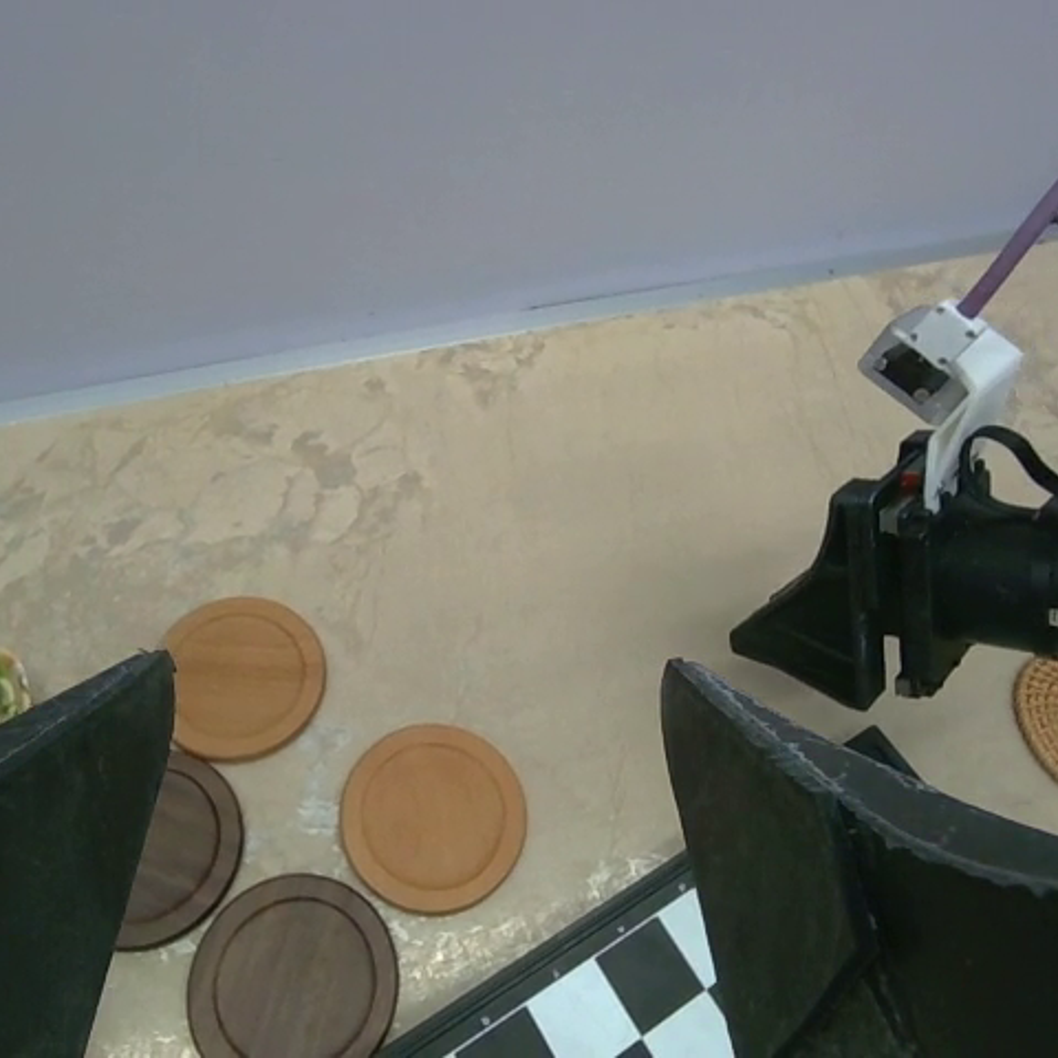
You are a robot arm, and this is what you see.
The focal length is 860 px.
Quick check: width of the tan coaster at (433, 799)?
Options: 16.9 cm | 8.8 cm
8.8 cm
The dark coaster at (192, 849) from the tan coaster at (433, 799), distance?
Options: 19.9 cm | 11.4 cm
11.4 cm
